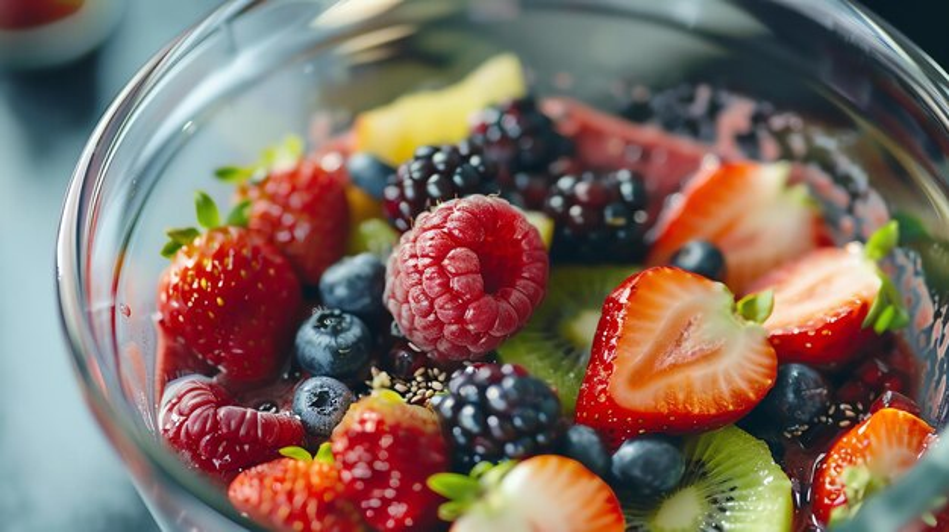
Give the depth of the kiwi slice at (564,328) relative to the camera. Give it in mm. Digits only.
350
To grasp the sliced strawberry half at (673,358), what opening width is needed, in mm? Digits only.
28
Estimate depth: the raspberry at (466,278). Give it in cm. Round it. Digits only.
32
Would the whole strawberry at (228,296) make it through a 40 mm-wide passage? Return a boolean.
True
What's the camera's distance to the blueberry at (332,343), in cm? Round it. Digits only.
33
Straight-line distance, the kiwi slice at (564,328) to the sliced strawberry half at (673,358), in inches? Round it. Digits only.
1
